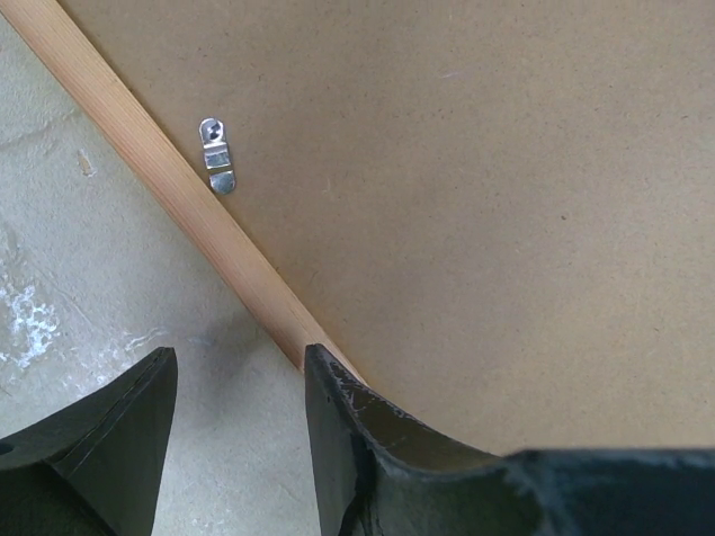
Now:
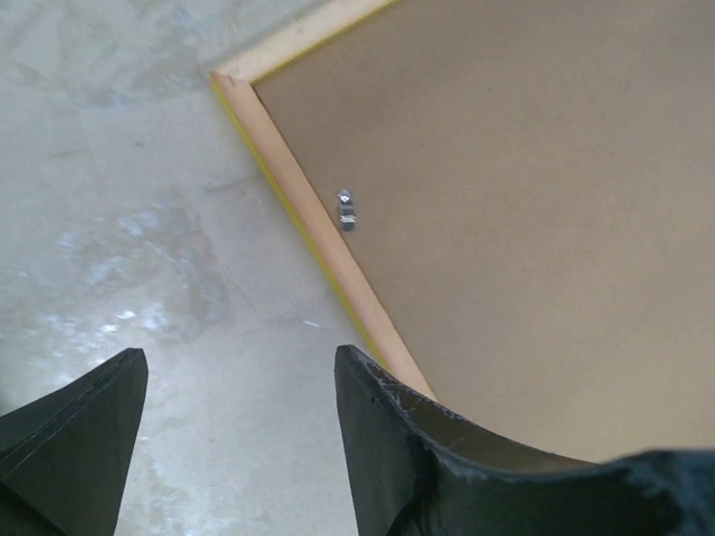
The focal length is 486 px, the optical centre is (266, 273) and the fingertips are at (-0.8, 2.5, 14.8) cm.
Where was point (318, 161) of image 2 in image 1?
[155, 72]
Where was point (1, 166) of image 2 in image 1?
out of view
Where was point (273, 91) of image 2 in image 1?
out of view
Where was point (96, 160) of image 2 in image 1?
out of view
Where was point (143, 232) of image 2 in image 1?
out of view
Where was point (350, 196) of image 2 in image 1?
[221, 128]
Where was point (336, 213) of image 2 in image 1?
[201, 159]
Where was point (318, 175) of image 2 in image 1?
[159, 95]
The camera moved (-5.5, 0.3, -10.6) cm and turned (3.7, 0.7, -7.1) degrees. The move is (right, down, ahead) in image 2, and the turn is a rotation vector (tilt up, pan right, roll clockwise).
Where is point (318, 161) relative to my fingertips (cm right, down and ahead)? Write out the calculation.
Match in image 1: (155, 72)
Lens distortion: small
Corrected for the turn = (155, 72) rotated by (-3.7, -0.7, 7.1) degrees = (175, 95)
Disparity in x = 175 − 318 = -143 px
Pixels from centre = 175 − 266 = -91 px
Depth = (focal length × move right − pixels from centre × move ahead) ÷ disparity = (486 × (-5.5) − (-91) × (-10.6)) ÷ (-143) = (-2673 − 964.6) ÷ (-143) = -3637.6 ÷ (-143) = 25.4 cm
Right of the camera = (x − centre x) × depth ÷ focal length = (318 − 266) × 25.4 ÷ 486 = 2.7 cm
Down from the camera = (y − centre y) × depth ÷ focal length = (161 − 273) × 25.4 ÷ 486 = -5.9 cm
Offset = (right, down, depth) − fingertips = (2.7, -5.9, 25.4) − (-0.8, 2.5, 14.8) = (3.5, -8.4, 10.6) cm
Between the fingers? no
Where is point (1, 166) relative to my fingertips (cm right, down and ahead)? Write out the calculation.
Match in image 1: out of view, so can't triangulate
Estimated depth ≈ 25.6 cm
Right of the camera ≈ -14.1 cm
Down from the camera ≈ -5.7 cm
Offset = (right, down, depth) − fingertips = (-14.1, -5.7, 25.6) − (-0.8, 2.5, 14.8) = (-13.3, -8.2, 10.8) cm
Between the fingers? no
